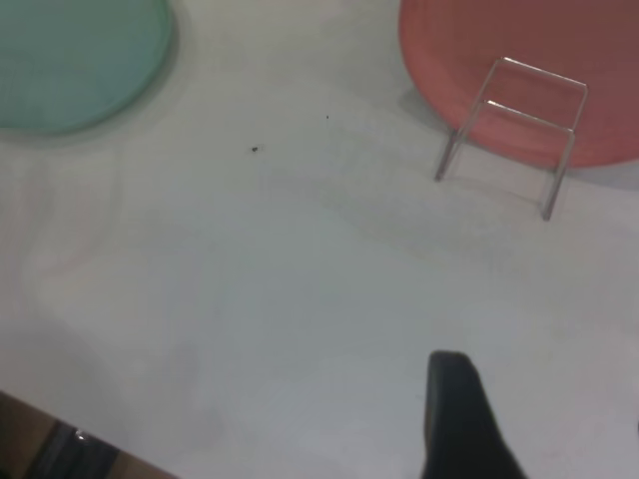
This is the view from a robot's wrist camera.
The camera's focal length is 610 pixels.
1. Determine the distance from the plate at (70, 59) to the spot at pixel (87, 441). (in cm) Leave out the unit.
31.8
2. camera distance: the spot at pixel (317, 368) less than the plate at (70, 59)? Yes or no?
yes
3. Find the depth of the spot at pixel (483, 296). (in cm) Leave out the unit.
43.2
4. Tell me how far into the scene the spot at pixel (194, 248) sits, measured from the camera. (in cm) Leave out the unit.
46.1
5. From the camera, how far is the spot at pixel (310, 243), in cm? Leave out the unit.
45.6
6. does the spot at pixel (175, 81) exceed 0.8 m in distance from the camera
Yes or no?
no
